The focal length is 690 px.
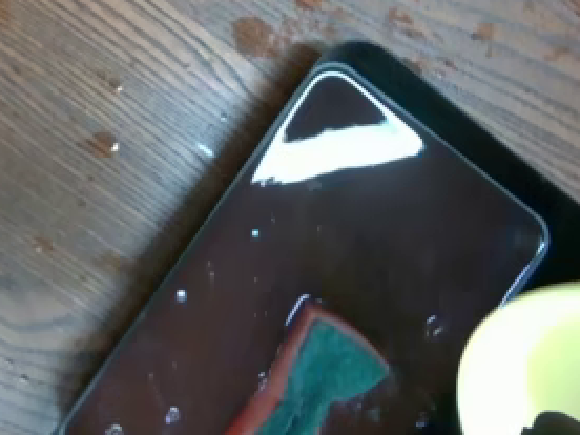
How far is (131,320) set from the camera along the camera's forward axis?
35.5 cm

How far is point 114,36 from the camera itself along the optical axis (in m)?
0.335

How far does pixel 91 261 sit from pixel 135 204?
3.7 cm

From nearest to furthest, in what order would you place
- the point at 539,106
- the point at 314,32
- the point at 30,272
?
the point at 30,272 < the point at 314,32 < the point at 539,106

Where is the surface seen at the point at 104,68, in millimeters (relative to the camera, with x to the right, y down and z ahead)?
(-94, -76, 335)

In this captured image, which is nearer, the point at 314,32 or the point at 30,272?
the point at 30,272

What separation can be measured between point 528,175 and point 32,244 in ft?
0.863

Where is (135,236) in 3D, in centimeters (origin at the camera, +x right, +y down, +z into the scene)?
(-8.1, 1.0, 35.0)

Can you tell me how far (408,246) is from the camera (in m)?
0.389

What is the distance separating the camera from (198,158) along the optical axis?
1.162ft

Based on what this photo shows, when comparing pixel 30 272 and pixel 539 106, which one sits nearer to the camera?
pixel 30 272

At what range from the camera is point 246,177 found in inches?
14.12

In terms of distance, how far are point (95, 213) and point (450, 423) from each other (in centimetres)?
22.8

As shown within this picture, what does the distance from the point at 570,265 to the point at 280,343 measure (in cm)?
16.4

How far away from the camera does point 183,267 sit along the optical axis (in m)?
0.356

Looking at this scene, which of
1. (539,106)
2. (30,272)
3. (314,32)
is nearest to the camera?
(30,272)

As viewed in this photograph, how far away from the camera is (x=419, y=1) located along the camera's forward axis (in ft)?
1.232

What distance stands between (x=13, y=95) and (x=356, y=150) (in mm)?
180

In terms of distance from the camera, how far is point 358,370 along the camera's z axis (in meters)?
0.387

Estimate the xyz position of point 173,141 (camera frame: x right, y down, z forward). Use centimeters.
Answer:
(-6.1, -3.9, 34.9)

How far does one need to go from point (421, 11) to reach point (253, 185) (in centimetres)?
13.1

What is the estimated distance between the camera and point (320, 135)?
0.366m
